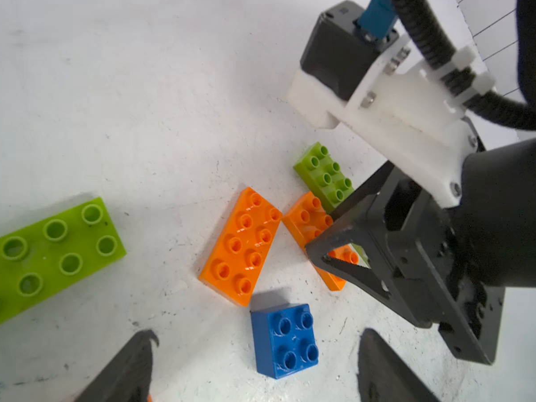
<question>Seen from the camera, does reaching the lime-green brick at x=8, y=273 from its right put the hand between the blue brick at x=283, y=336 and the lime-green brick at x=8, y=273?</question>
<answer>yes</answer>
<question>Sweeping left in the camera image, does the gripper travel toward or away from the lime-green brick at x=8, y=273?</question>
<answer>toward</answer>
